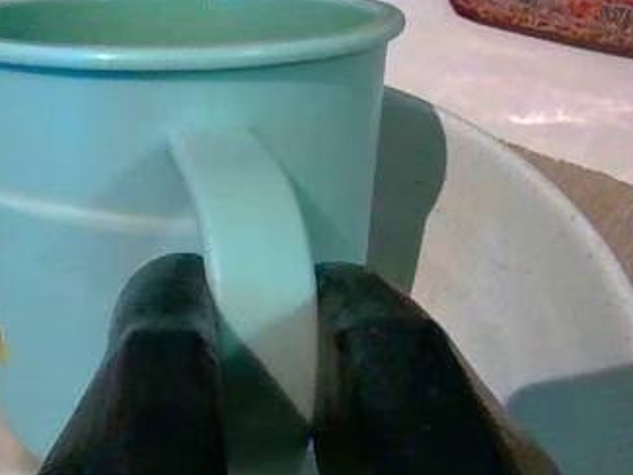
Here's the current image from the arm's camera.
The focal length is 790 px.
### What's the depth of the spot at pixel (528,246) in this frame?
roughly 6.3 in

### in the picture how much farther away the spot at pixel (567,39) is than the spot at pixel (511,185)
roughly 6.1 in

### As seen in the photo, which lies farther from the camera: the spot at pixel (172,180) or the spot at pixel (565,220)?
the spot at pixel (565,220)

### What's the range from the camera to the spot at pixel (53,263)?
roughly 4.9 in

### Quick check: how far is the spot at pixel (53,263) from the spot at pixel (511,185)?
roughly 3.6 in

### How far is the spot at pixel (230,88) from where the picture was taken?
roughly 4.3 in

